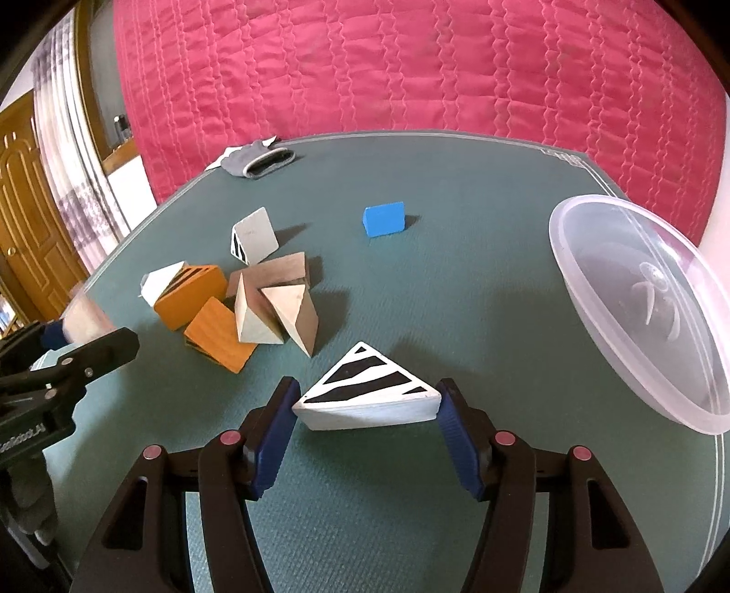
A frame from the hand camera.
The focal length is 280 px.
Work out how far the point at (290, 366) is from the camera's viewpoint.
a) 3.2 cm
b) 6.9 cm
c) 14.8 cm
c
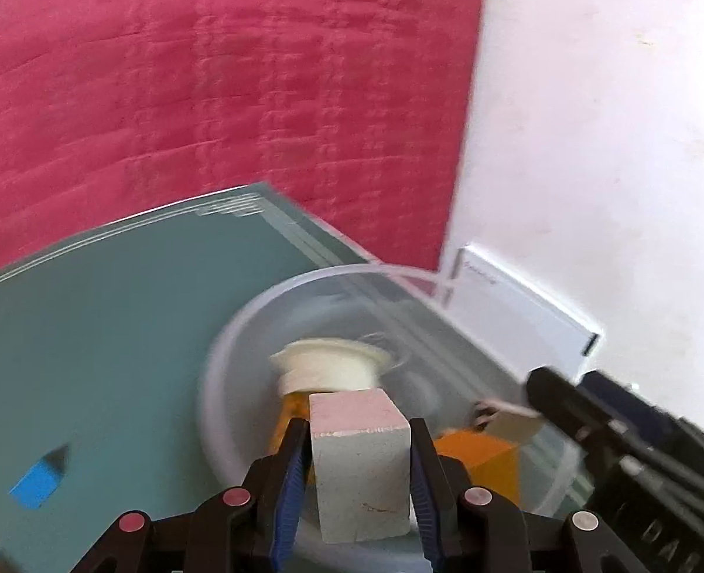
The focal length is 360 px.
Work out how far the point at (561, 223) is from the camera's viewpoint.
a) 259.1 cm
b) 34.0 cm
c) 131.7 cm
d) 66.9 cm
d
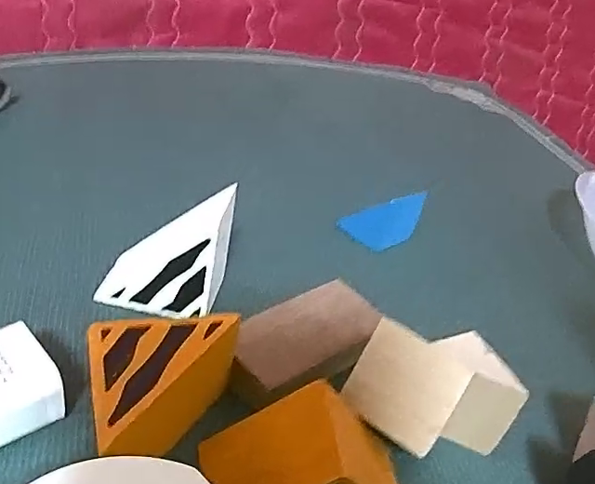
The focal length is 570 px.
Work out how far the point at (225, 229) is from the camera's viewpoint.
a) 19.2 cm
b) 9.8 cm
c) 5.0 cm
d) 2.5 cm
a
